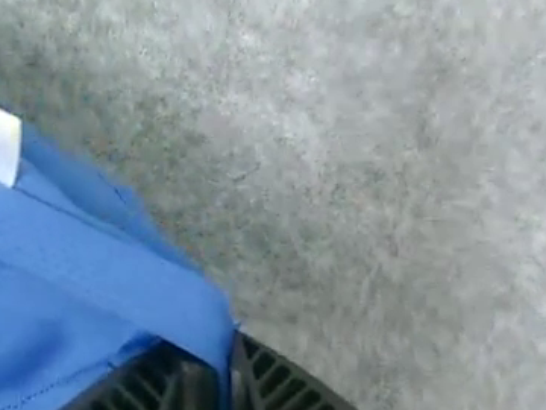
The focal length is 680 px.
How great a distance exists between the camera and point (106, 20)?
214mm

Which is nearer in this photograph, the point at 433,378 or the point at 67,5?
the point at 67,5

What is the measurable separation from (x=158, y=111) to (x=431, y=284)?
0.114 meters

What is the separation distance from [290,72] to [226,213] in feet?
0.174

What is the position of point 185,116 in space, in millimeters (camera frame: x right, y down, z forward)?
(-28, -28, 220)

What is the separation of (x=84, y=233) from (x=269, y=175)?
107 millimetres

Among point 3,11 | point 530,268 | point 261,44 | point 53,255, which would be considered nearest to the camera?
point 53,255

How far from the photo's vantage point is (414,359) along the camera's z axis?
0.793 feet

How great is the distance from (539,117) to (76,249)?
0.200 metres

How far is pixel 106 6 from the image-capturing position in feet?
0.703

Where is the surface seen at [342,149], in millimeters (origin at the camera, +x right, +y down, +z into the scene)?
(24, -19, 238)

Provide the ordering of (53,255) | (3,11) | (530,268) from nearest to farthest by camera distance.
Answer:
(53,255)
(3,11)
(530,268)

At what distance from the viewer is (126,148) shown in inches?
8.40

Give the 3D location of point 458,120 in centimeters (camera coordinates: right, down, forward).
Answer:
(6.8, -3.1, 25.4)

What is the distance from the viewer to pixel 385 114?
0.801ft

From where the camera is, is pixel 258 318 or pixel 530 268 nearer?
pixel 258 318

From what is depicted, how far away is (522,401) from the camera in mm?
255

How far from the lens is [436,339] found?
24.5 centimetres

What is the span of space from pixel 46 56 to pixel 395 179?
4.82 inches

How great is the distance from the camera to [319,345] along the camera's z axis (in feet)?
0.754

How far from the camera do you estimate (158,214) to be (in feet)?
0.706

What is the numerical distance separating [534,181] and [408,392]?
9.4 cm

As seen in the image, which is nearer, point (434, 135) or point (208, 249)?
point (208, 249)
